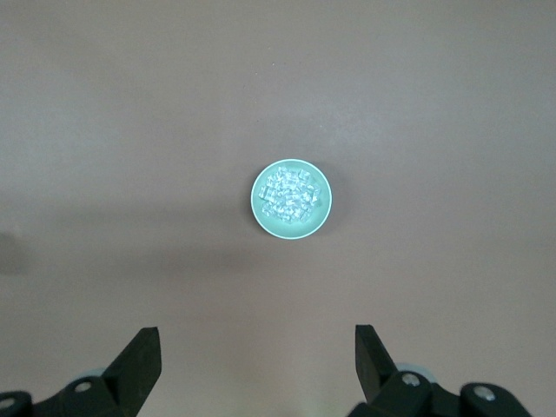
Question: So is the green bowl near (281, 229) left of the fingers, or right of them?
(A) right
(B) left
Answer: (A) right

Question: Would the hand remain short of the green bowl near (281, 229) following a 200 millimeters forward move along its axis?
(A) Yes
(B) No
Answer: (A) Yes

